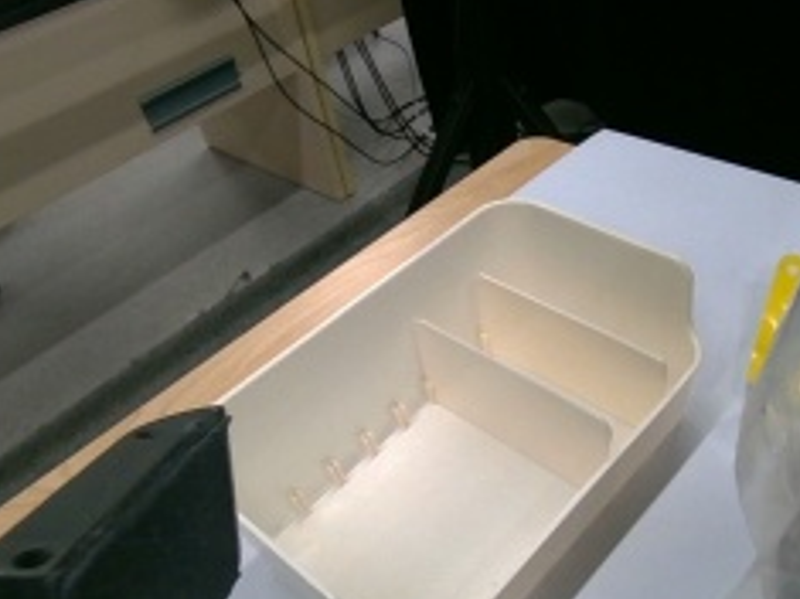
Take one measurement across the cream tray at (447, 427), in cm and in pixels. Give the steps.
Actual size ~ 15.4 cm
Opposite edges: (363, 298), (586, 522)
Size in pixels = sqrt((586 - 363)**2 + (522 - 298)**2) = 316 px
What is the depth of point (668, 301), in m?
0.377
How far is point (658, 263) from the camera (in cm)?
36.6
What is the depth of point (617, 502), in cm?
37.6
